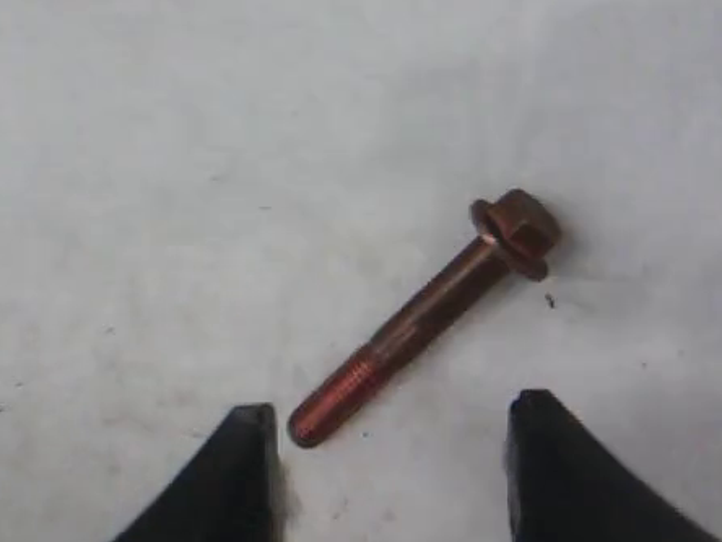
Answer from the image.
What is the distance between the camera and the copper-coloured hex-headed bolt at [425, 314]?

17.1 centimetres

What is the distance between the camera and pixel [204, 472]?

9.7 centimetres

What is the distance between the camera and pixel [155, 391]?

20.7 centimetres

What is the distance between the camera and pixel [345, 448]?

19.3 centimetres

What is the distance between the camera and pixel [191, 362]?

20.4 centimetres

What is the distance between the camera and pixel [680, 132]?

16.6 centimetres

